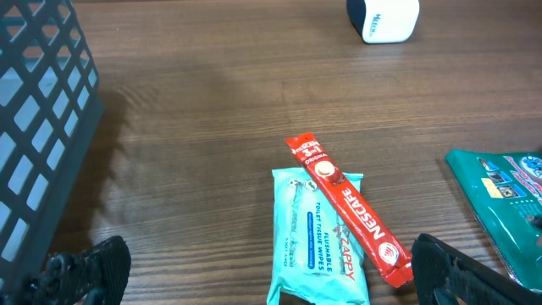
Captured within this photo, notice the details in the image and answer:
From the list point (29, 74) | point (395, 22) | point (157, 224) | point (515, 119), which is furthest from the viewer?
point (395, 22)

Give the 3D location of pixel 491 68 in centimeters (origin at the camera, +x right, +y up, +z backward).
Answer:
(34.0, 13.2, -42.1)

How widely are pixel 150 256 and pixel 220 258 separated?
5.8cm

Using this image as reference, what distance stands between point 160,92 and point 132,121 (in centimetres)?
5.7

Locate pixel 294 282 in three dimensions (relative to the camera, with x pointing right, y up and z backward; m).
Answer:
(0.015, -0.088, -0.187)

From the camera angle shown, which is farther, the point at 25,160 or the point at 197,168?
the point at 197,168

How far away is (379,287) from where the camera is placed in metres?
0.217

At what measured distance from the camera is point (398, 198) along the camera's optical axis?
0.269 metres

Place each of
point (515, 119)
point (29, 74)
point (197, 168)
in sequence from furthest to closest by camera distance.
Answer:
point (515, 119)
point (197, 168)
point (29, 74)

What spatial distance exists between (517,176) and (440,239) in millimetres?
110

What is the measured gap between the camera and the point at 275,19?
49.5 cm

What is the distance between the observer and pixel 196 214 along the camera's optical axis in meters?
0.251

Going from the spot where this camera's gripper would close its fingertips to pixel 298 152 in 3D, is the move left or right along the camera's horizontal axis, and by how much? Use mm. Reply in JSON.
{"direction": "right", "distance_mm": 26}

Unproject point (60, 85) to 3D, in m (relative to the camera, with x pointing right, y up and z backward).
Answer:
(-0.177, 0.057, -0.227)

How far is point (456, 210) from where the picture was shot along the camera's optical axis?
263mm

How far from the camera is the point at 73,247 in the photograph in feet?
0.747

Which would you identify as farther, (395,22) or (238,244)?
(395,22)

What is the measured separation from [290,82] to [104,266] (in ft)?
1.100

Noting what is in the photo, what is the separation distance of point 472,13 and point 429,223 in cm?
51.9

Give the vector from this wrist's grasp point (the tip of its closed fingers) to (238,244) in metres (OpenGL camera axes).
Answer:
(-0.028, -0.044, -0.140)

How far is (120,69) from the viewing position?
1.268 ft

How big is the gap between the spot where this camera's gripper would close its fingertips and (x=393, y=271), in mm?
139

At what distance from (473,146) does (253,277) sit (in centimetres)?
28.9

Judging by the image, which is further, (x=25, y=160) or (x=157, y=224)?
(x=157, y=224)

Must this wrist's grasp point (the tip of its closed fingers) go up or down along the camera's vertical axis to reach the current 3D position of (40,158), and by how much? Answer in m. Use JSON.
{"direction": "up", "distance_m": 0.030}

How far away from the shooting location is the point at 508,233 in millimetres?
232

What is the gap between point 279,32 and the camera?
0.466 meters
